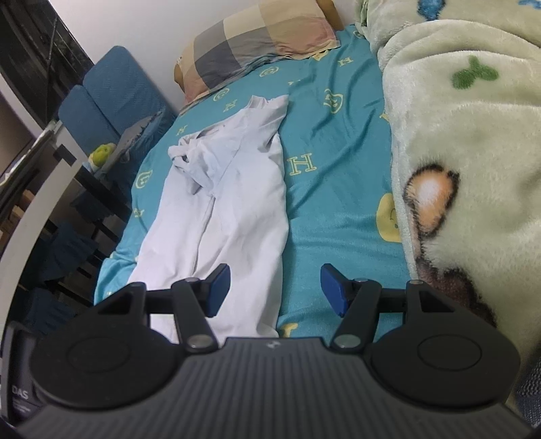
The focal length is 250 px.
[request] Depth-wise, which is further back, pixel column 254, row 366 or pixel column 77, row 89?
(A) pixel column 254, row 366
(B) pixel column 77, row 89
[reply] B
[request] How far away does pixel column 467, row 292 sit from the point where this was shot?
(A) 0.04 metres
(B) 0.03 metres
(C) 0.09 metres
(D) 0.06 metres
[reply] C
[request] How far into the scene is pixel column 251, row 144, counting from the camera?
(A) 0.46 metres
(B) 1.00 metres
(C) 2.21 metres
[reply] A
[request] How much is the distance from pixel column 123, row 401 to pixel column 467, row 292?
(A) 0.14 metres
(B) 0.09 metres
[reply] A
[request] Which is farther from the spot the photo was taken from, pixel column 123, row 401 or pixel column 390, row 184?
(A) pixel column 390, row 184
(B) pixel column 123, row 401
[reply] A
